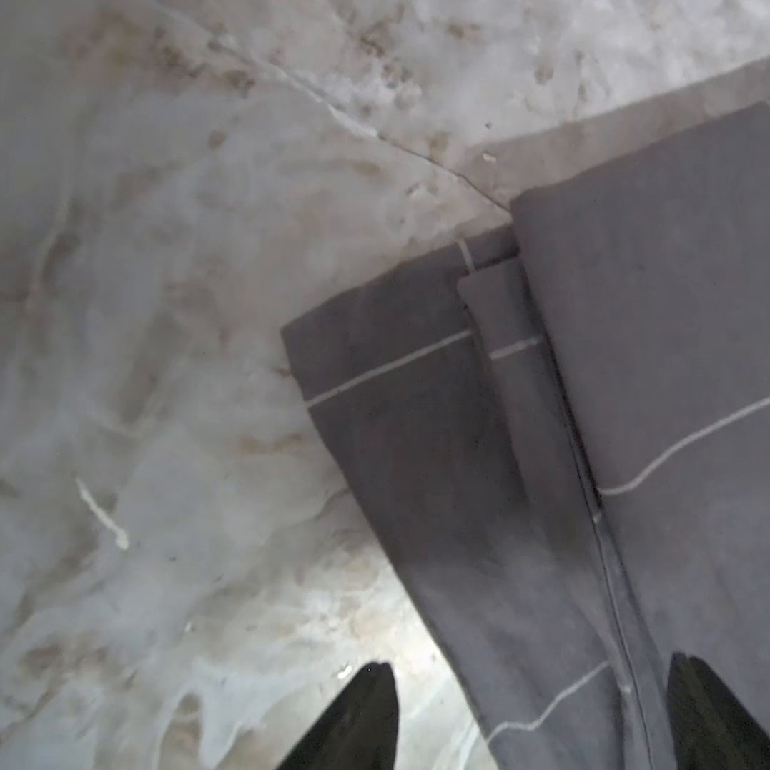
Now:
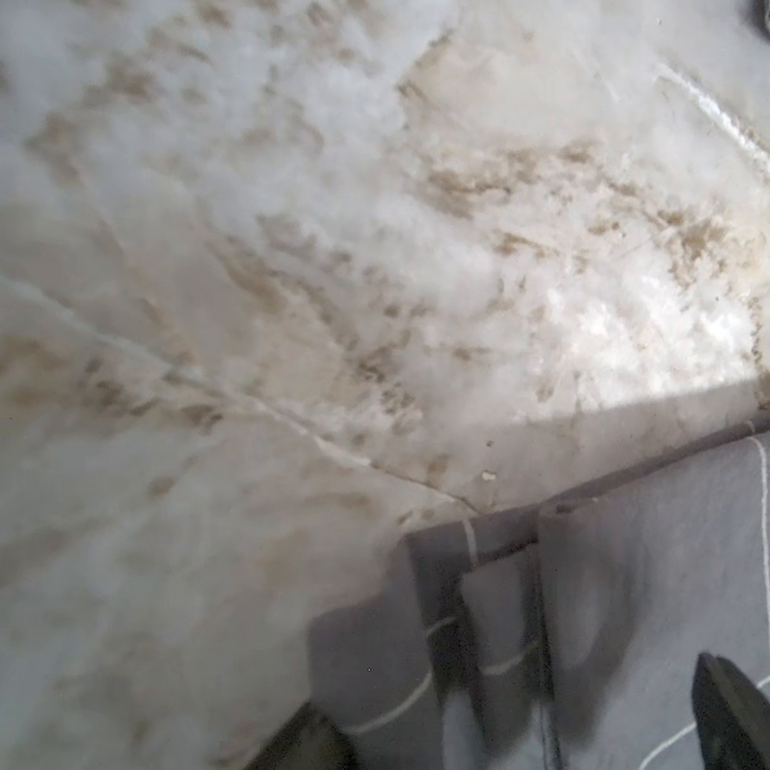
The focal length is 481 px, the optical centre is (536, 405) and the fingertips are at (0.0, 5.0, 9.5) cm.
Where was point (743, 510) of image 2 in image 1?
[758, 183]
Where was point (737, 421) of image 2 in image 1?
[765, 98]
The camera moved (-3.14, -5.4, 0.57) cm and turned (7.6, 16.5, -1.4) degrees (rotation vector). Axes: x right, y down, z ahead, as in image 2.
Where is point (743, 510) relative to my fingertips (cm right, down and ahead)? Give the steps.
In image 1: (758, 183)
Lens distortion: small
With the camera's turn undone = (758, 183) rotated by (-7.6, -16.5, 1.4) degrees = (603, 274)
Shift in y = 274 - 510 = -236 px
Pixels from centre = 274 - 405 = -131 px
Depth = (focal length × move down - pixels from centre × move ahead) / shift = (481 × (-5.4) - (-131) × 0.57) / (-236) = (-2597.4 - (-74.67)) / (-236) = -2522.73 / (-236) = 10.7 cm
Right of the camera = (x - centre x) × depth / focal length = (743 - 536) × 10.7 / 481 = 4.6 cm
Down from the camera = (y - centre y) × depth / focal length = (510 - 405) × 10.7 / 481 = 2.3 cm
From the fingertips = (right, down, depth) - fingertips = (4.6, 2.3, 10.7) - (0.0, 5.0, 9.5) = (4.6, -2.7, 1.2) cm
Between the fingers? no
